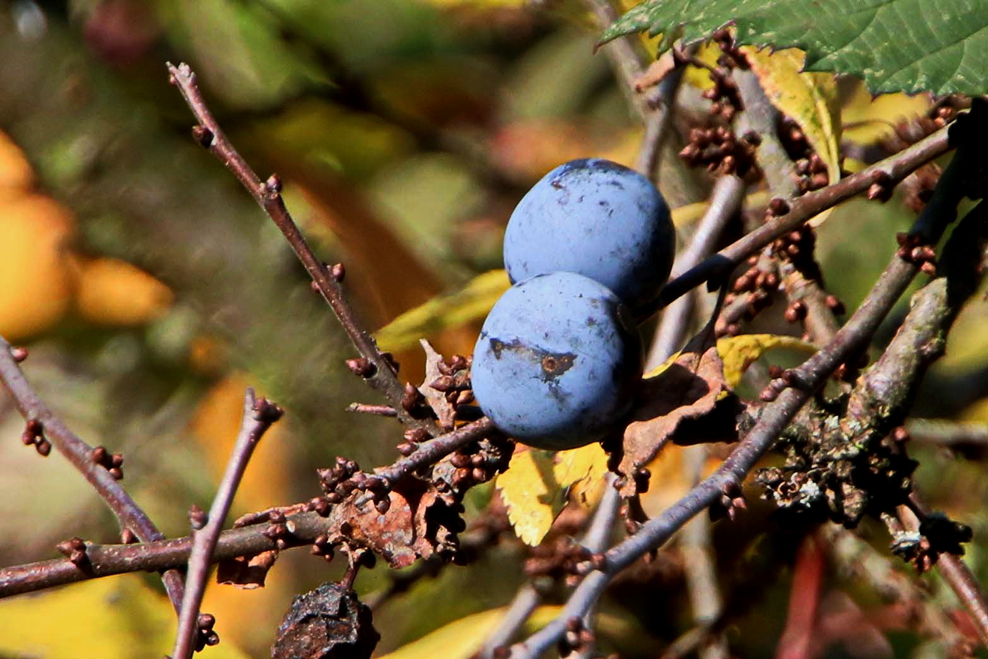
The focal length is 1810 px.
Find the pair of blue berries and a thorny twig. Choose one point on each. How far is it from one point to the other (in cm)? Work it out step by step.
Pair of blue berries: at (573, 305), depth ≈ 13.4 cm
Thorny twig: at (296, 238), depth ≈ 13.7 cm
Gap in the image plane ≈ 2.1 cm
Depth gap = 13.7 - 13.4 = 0.3 cm
Total distance = √(gap in the image plane² + depth gap²) = √(2.1² + 0.3²) = 2.1 cm
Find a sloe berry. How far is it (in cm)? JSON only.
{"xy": [593, 229], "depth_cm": 14.0}
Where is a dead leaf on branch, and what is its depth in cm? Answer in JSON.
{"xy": [693, 397], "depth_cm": 14.0}
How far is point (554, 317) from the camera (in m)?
0.134
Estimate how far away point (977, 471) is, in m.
0.232
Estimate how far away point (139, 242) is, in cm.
22.7
